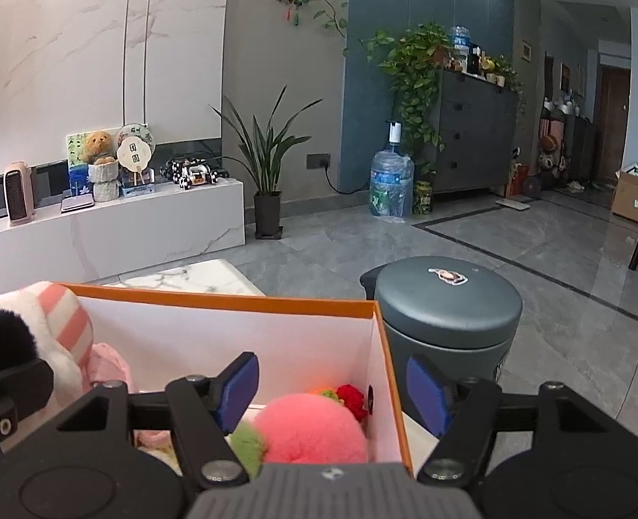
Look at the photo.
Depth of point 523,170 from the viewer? 316 centimeters
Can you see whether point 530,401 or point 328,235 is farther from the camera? point 328,235
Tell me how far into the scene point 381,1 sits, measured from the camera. 201 centimeters
